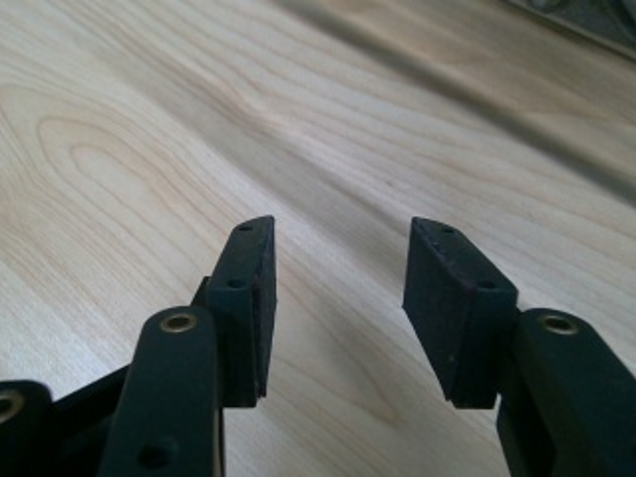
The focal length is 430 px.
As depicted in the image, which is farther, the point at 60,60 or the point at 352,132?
the point at 60,60

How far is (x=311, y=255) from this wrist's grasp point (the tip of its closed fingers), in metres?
0.031

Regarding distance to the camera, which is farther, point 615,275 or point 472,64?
point 472,64

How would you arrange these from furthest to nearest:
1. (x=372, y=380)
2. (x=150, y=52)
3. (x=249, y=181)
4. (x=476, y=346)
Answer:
1. (x=150, y=52)
2. (x=249, y=181)
3. (x=372, y=380)
4. (x=476, y=346)

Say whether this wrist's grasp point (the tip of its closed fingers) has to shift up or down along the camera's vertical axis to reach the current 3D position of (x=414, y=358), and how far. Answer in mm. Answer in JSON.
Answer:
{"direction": "down", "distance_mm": 29}

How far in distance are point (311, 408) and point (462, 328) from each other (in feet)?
0.214

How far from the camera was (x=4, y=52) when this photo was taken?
0.186 meters

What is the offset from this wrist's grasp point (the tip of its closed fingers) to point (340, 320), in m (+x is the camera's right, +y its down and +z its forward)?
(0.001, 0.019, 0.021)

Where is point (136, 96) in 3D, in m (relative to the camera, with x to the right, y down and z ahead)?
(-0.074, -0.057, 0.172)

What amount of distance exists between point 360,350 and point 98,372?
0.081 meters

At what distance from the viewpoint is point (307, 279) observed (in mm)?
139

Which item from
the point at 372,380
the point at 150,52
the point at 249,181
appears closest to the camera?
the point at 372,380

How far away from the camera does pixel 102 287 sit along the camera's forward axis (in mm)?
141

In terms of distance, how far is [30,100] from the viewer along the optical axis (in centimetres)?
17.4

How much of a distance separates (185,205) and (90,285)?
4.1 cm

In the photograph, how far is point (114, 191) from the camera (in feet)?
0.509

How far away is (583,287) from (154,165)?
151 millimetres

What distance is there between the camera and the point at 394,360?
12.8 centimetres

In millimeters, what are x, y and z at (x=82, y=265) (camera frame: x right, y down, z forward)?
(-80, 9, 145)

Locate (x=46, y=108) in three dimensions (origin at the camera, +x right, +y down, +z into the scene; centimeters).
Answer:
(-11.1, -5.3, 17.2)

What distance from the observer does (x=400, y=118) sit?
16.2cm

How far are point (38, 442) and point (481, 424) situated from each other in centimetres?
10.9

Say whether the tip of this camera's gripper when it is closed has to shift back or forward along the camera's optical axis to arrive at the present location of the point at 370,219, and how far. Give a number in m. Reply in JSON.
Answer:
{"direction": "forward", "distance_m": 0.034}

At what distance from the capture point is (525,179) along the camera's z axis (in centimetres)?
15.0

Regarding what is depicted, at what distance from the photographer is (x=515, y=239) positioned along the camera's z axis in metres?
0.142

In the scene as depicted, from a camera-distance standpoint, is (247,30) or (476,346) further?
(247,30)

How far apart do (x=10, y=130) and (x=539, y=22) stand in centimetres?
21.8
